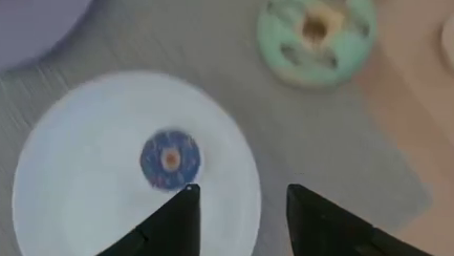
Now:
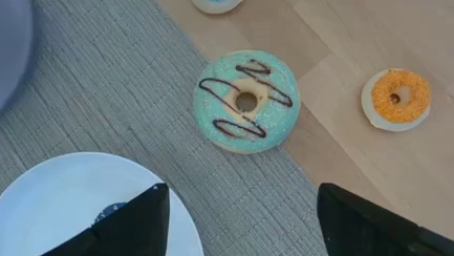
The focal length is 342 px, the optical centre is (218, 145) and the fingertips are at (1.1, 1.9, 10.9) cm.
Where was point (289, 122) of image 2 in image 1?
[361, 55]
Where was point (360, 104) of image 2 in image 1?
[439, 42]
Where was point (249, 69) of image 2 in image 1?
out of view
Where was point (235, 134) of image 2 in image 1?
[301, 64]
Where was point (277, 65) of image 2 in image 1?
out of view
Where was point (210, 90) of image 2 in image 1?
[278, 16]
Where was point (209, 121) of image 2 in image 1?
[274, 47]
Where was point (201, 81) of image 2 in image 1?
[270, 5]
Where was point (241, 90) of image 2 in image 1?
[311, 19]
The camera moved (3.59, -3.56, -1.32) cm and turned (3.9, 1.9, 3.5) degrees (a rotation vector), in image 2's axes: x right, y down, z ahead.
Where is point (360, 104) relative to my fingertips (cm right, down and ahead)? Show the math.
Same point in image 1: (439, 42)
Lens distortion: small
Without the rotation = (439, 42) rotated by (-3.9, -1.9, -3.5) degrees = (414, 56)
Disparity in x = 414 − 360 = 54 px
Pixels from centre = 414 − 218 = 196 px
Depth = (focal length × move right − pixels from centre × move ahead) / disparity = (342 × 3.59 − 196 × (-1.32)) / 54 = (1227.78 − (-258.72)) / 54 = 1486.5 / 54 = 27.5 cm
Right of the camera = (x − centre x) × depth / focal length = (360 − 218) × 27.5 / 342 = 11.4 cm
Down from the camera = (y − centre y) × depth / focal length = (104 − 145) × 27.5 / 342 = -3.3 cm
From the fingertips = (right, down, depth) − fingertips = (11.4, -3.3, 27.5) − (1.1, 1.9, 10.9) = (10.3, -5.2, 16.6) cm
If I closed now, would that point be between the fingertips? no
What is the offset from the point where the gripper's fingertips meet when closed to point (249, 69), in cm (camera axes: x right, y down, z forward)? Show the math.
Same point in image 1: out of view, so can't triangulate
Depth by eye ≈ 25.9 cm
Right of the camera = (x − centre x) × depth / focal length = (249 − 218) × 25.9 / 342 = 2.3 cm
Down from the camera = (y − centre y) × depth / focal length = (69 − 145) × 25.9 / 342 = -5.8 cm
From the fingertips = (right, down, depth) − fingertips = (2.3, -5.8, 25.9) − (1.1, 1.9, 10.9) = (1.2, -7.7, 15.0) cm
If I closed now, would that point be between the fingertips? no
